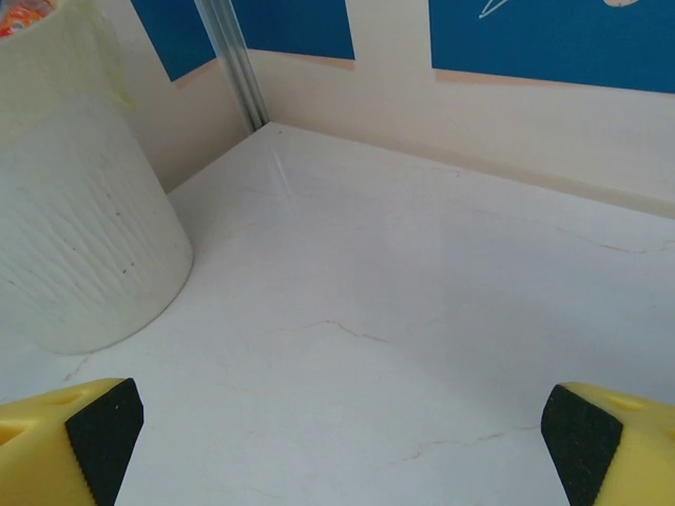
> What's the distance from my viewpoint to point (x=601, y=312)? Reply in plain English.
About 37.1 centimeters from the camera.
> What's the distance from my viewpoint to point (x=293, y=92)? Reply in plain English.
About 71.8 centimeters from the camera.
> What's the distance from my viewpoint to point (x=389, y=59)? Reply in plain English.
About 54.3 centimeters from the camera.
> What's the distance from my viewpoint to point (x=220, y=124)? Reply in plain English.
About 78.1 centimeters from the camera.
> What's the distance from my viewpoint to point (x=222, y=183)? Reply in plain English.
About 66.7 centimeters from the camera.
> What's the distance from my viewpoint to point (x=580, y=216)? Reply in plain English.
About 45.6 centimeters from the camera.
